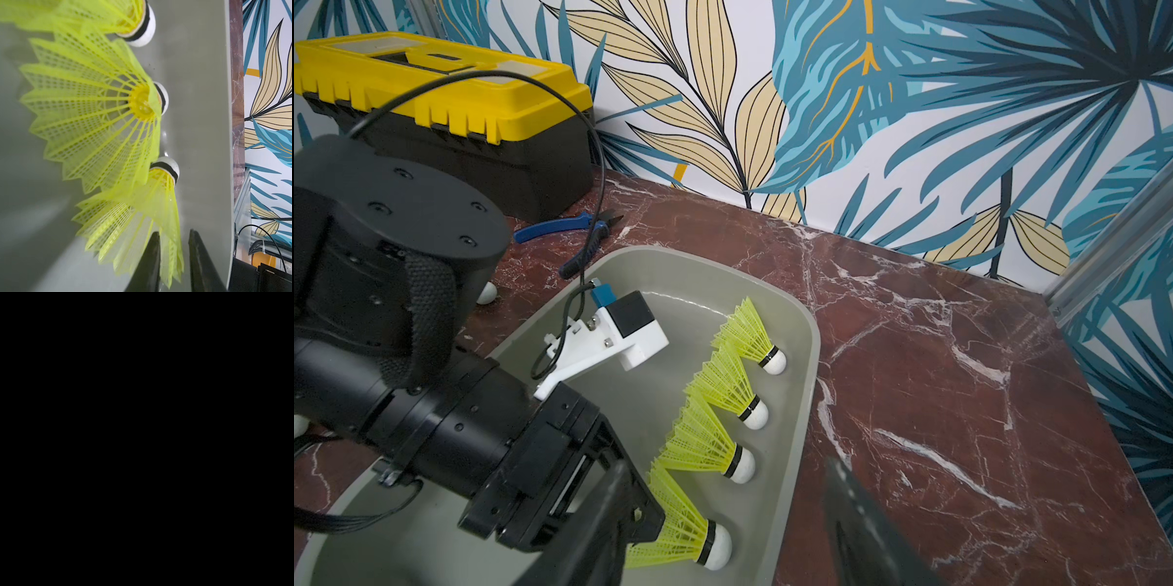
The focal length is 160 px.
From where the picture was taken, the spot at pixel (169, 109) is about fifteen centimetres away.
The estimated depth of the spot at pixel (7, 139) from the camera is eight centimetres.
Depth-wise, of the spot at pixel (217, 215) and the spot at pixel (87, 265), the nearer is the spot at pixel (87, 265).
The camera is separated from the spot at pixel (173, 93) by fourteen centimetres.
Measured from the camera, the spot at pixel (42, 158) is nine centimetres away.
In camera coordinates, the spot at pixel (272, 61) has a depth of thirty-six centimetres.
The distance separating the spot at pixel (7, 139) and the spot at pixel (272, 61) is roughly fifty-one centimetres.
